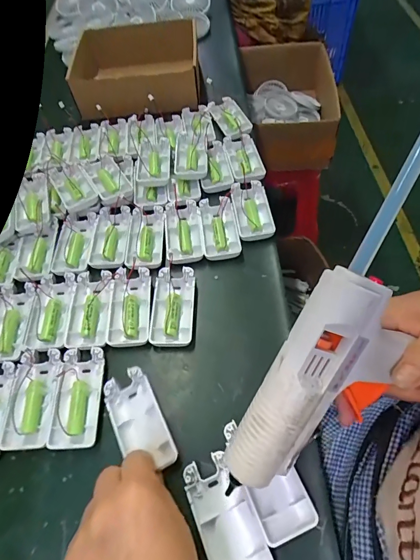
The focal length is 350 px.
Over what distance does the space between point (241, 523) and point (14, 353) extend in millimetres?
276

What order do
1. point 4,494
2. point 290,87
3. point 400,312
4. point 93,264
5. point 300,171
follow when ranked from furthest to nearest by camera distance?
1. point 290,87
2. point 300,171
3. point 93,264
4. point 4,494
5. point 400,312

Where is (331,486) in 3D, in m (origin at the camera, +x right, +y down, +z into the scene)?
(0.119, 0.202, 0.341)

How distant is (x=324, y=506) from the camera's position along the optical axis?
0.949 ft

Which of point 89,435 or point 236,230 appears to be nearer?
point 89,435

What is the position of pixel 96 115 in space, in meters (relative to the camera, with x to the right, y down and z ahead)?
(-0.187, -0.270, 0.573)

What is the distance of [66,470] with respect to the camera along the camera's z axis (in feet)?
1.038

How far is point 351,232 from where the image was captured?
1.338 m

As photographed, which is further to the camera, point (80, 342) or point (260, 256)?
point (260, 256)

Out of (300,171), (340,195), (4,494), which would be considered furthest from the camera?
(340,195)

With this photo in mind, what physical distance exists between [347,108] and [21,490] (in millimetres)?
2069

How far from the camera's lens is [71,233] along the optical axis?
1.469ft

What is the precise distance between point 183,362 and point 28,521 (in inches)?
7.39

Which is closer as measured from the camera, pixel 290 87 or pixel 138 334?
pixel 138 334

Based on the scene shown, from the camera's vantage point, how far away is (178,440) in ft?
1.068

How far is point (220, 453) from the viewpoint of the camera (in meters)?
0.304

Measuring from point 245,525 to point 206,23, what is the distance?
0.855 metres

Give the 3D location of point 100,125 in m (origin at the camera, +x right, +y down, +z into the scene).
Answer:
(-0.178, -0.250, 0.566)

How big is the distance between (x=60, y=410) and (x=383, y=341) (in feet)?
0.965

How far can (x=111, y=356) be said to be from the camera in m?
0.372

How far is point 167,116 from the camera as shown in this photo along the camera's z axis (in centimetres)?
56.9

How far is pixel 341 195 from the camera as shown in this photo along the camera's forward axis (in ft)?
5.284

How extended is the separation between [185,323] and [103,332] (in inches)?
3.52
